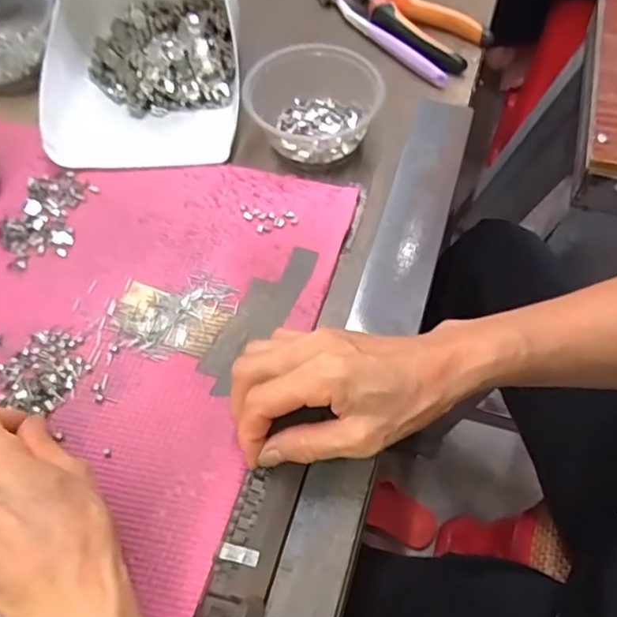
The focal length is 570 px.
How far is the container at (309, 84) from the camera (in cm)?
46.4
